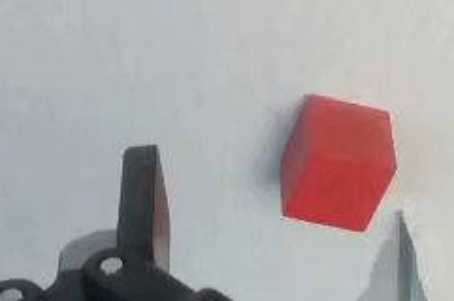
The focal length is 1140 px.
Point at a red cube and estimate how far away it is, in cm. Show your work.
Position in the image: (336, 164)
Edge pixels: (319, 224), (347, 103)
Apparent size = √((347 - 319)² + (224 - 103)²) = 124 px
Actual size ≈ 6.8 cm
Distance = focal length × actual size / apparent size = 1140 × 6.8 / 124 = 62.5 cm
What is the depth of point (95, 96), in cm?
63.3
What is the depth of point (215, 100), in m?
0.63
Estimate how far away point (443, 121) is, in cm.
64.1
